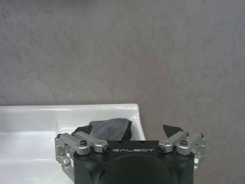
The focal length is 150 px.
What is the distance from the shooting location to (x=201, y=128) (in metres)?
0.504

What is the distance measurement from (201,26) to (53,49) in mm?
352

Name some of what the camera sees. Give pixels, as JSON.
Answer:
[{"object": "towel", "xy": [108, 128]}]

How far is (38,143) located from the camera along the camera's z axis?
373 millimetres

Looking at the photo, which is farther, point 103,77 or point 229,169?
point 229,169

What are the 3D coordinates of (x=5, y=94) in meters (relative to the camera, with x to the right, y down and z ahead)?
(-0.299, 0.004, 0.387)

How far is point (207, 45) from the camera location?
14.59 inches

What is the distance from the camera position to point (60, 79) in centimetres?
38.2

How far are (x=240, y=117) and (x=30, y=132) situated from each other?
64.4 centimetres

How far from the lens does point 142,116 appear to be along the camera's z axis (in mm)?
462

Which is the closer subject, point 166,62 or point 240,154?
point 166,62

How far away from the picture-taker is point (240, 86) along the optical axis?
16.84 inches

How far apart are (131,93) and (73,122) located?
0.177m

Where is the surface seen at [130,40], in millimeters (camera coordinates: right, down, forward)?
(25, -124, 354)

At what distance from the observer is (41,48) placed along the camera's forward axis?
1.122 feet

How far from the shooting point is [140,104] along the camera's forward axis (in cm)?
44.2

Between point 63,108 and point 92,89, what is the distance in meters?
0.092

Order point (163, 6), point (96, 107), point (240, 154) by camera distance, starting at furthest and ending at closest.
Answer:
point (240, 154) > point (96, 107) > point (163, 6)
